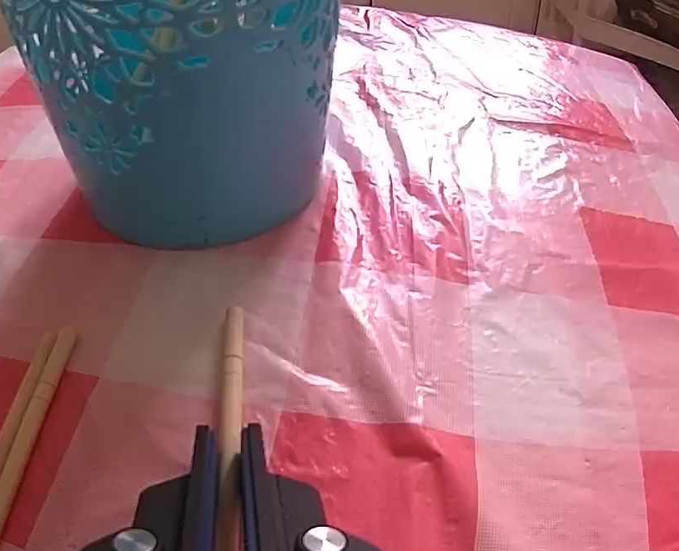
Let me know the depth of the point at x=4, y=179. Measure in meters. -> 0.205 meters
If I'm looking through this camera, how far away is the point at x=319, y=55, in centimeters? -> 15.1 centimeters
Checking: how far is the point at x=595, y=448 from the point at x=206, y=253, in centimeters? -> 14.2 centimeters
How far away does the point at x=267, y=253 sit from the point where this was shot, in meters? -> 0.176 meters
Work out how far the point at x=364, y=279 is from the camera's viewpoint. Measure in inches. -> 6.7 inches
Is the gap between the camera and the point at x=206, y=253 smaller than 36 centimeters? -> yes
